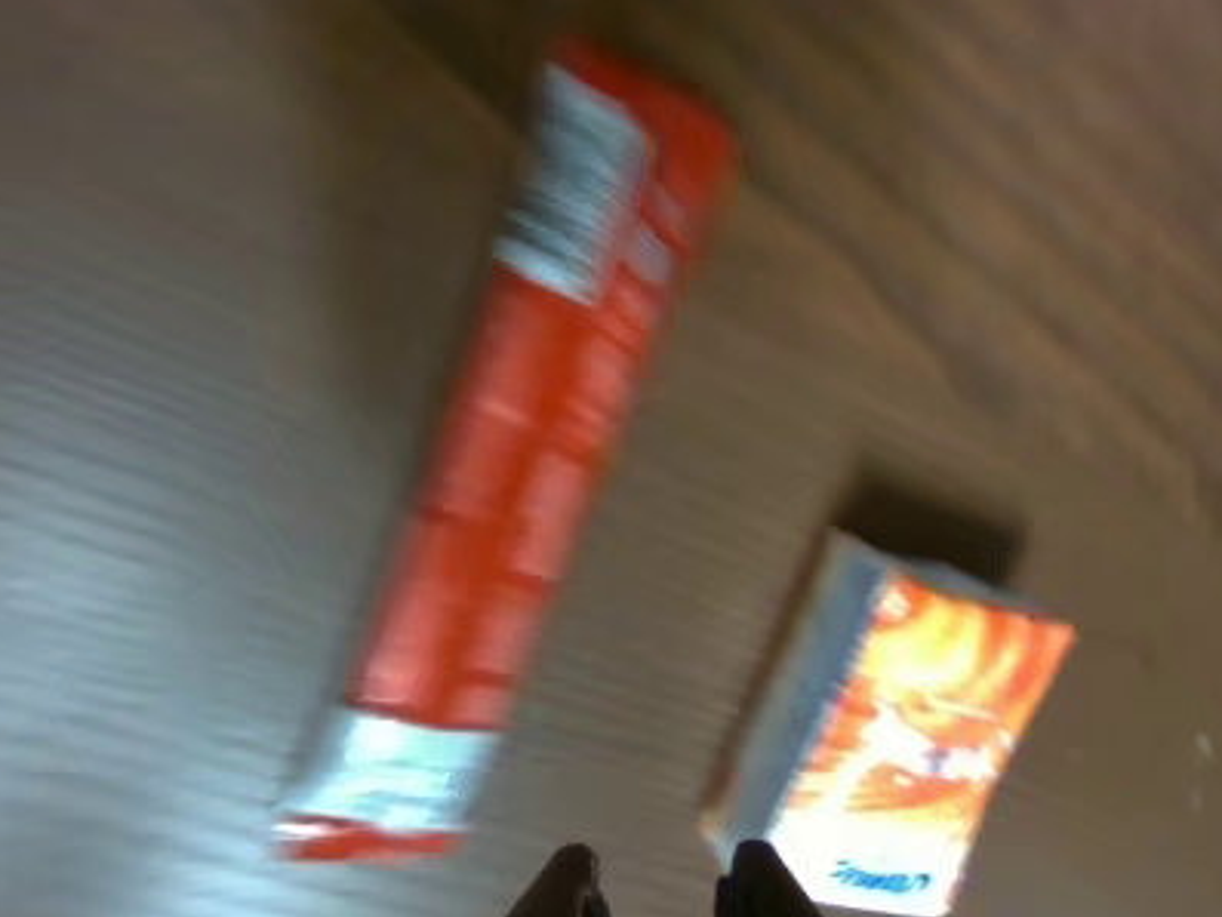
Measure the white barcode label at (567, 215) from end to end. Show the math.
Real span: about 3.4 cm
Opposite edges: (548, 286), (602, 93)
Span in pixels = sqrt((602 - 548)^2 + (286 - 93)^2) = 200 px
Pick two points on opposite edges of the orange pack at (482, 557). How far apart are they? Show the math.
Real span: about 15.4 cm
Opposite edges: (375, 856), (654, 80)
Span in pixels = sqrt((654 - 375)^2 + (856 - 80)^2) = 825 px
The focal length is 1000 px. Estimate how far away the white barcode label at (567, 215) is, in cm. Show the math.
Depth = focal length * real span / span in pixels = 1000 * 3.4 / 200 = 17.0 cm
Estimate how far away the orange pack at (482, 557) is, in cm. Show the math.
Depth = focal length * real span / span in pixels = 1000 * 15.4 / 825 = 18.7 cm
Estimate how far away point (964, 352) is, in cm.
21.3
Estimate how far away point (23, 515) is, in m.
0.17
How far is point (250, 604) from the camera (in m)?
0.18
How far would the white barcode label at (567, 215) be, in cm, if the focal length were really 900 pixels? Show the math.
Depth = focal length * real span / span in pixels = 900 * 3.4 / 200 = 15.3 cm
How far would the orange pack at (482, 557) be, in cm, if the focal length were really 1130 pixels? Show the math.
Depth = focal length * real span / span in pixels = 1130 * 15.4 / 825 = 21.1 cm
